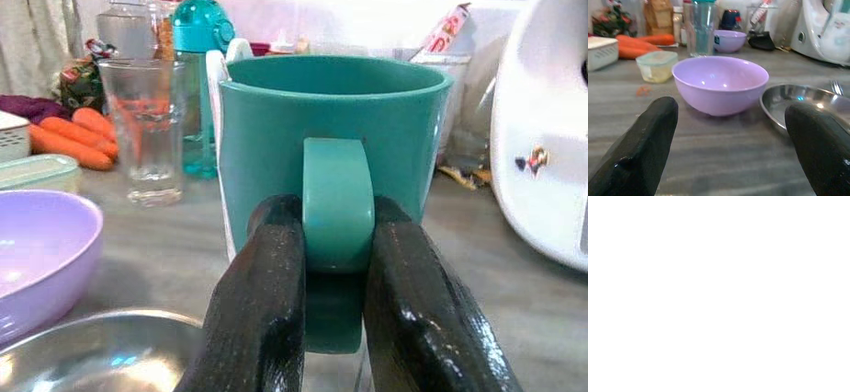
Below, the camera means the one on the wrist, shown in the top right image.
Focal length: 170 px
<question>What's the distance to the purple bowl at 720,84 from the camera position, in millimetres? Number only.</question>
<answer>306</answer>
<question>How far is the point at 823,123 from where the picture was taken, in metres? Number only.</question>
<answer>0.072</answer>
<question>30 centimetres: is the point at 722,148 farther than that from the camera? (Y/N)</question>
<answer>N</answer>
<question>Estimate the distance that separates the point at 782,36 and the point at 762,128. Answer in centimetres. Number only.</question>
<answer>61.6</answer>
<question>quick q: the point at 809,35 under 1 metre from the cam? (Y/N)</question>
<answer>Y</answer>
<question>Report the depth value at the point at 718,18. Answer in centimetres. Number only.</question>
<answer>66.9</answer>
